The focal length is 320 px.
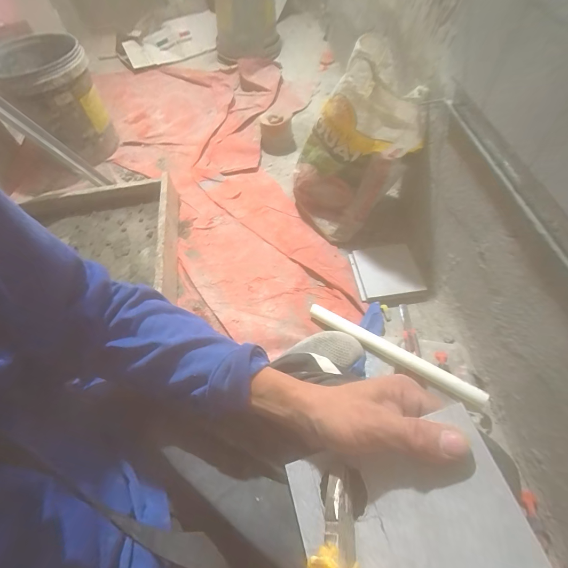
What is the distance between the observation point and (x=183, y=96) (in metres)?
1.278

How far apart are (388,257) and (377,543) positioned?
69.4cm

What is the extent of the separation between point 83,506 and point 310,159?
30.93 inches

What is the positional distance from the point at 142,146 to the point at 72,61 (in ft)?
0.997

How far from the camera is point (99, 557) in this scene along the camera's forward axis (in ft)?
0.835

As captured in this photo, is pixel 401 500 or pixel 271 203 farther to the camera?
pixel 271 203

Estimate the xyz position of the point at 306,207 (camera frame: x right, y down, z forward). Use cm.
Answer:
(6.4, -22.1, 92.3)

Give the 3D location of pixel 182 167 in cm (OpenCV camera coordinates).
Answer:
(-35.1, -40.5, 110.8)

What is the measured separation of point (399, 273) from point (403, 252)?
75 millimetres

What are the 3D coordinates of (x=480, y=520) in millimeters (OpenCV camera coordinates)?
(116, 140, 189)

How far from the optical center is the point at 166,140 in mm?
1192

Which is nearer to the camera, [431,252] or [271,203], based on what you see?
[431,252]

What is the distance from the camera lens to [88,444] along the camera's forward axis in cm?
28.9

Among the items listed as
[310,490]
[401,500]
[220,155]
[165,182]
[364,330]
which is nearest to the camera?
[401,500]

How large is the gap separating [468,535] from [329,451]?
9.7cm

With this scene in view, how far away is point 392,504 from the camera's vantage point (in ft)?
0.711

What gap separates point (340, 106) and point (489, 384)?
0.649m

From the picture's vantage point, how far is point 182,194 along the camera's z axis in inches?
40.55

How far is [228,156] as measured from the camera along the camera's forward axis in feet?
3.619

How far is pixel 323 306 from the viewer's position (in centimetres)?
79.2

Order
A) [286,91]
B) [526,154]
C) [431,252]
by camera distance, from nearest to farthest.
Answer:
[526,154]
[431,252]
[286,91]

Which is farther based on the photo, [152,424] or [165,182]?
[165,182]

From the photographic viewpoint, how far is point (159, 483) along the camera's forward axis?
305mm
